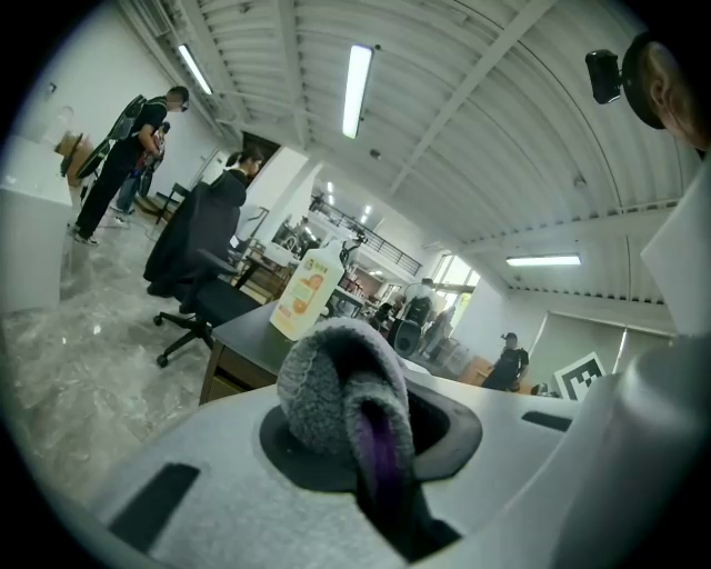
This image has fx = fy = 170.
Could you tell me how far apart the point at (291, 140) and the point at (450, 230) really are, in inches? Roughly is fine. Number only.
149
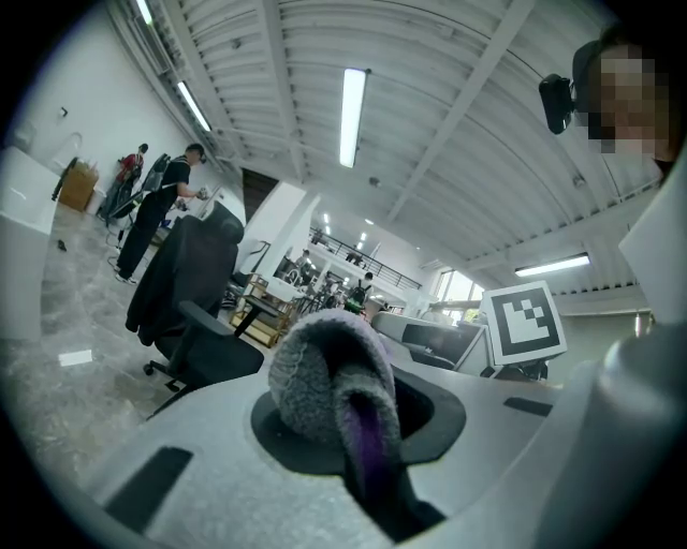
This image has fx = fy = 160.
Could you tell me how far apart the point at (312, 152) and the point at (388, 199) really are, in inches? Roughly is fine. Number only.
62
